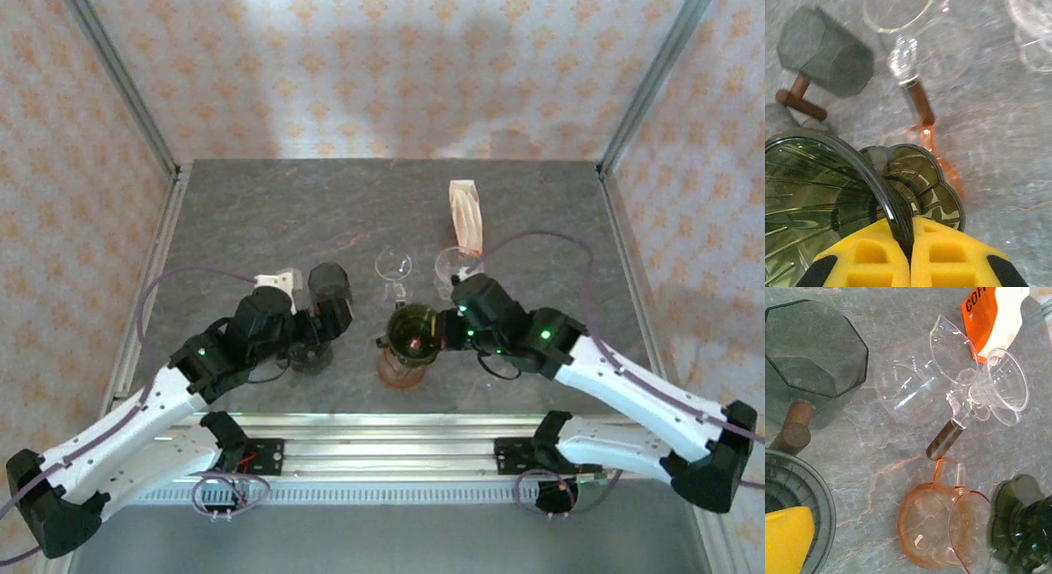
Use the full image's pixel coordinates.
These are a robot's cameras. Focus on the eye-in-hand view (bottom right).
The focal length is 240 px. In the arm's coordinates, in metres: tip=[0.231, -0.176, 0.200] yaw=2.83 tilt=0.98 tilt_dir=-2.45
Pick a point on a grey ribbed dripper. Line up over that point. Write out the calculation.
Grey ribbed dripper: pixel (778, 484)
Going straight down, the gripper lands at: (839, 514)
Error right in the image: about -0.041 m
Error up in the image: about 0.023 m
Image right, in the arm's axes = (cos(yaw), sin(yaw)) = (cos(2.83), sin(2.83)) = (-0.952, 0.307)
Image up, in the arm's axes = (-sin(yaw), cos(yaw)) = (-0.307, -0.952)
Move = error right * image right + error up * image up = -0.041 * (-0.952, 0.307) + 0.023 * (-0.307, -0.952) = (0.032, -0.034) m
Target = tip + move = (0.231, -0.176) + (0.032, -0.034) = (0.263, -0.210) m
Length of the move = sqrt(0.032^2 + (-0.034)^2) = 0.047 m
Lined up already (within 0.02 m)? 0.047 >= 0.02, so no
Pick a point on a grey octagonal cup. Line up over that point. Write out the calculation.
Grey octagonal cup: pixel (811, 352)
Going straight down, the gripper lands at: (839, 514)
Error right in the image: about -0.039 m
Error up in the image: about 0.119 m
Image right, in the arm's axes = (cos(yaw), sin(yaw)) = (cos(2.83), sin(2.83)) = (-0.952, 0.307)
Image up, in the arm's axes = (-sin(yaw), cos(yaw)) = (-0.307, -0.952)
Move = error right * image right + error up * image up = -0.039 * (-0.952, 0.307) + 0.119 * (-0.307, -0.952) = (0.001, -0.125) m
Target = tip + move = (0.231, -0.176) + (0.001, -0.125) = (0.232, -0.301) m
Length of the move = sqrt(0.001^2 + (-0.125)^2) = 0.125 m
Lined up already (within 0.02 m)? 0.125 >= 0.02, so no
